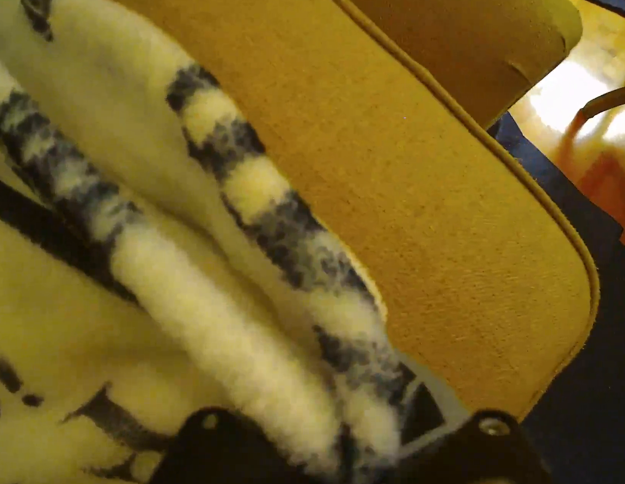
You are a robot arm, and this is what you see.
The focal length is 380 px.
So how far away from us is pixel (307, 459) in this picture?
That's 7.2 cm.
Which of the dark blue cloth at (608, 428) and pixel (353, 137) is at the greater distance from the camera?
Looks like the dark blue cloth at (608, 428).
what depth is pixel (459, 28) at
26.8 cm, roughly.
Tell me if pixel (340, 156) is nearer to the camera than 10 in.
yes
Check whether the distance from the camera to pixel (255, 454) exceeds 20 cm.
no
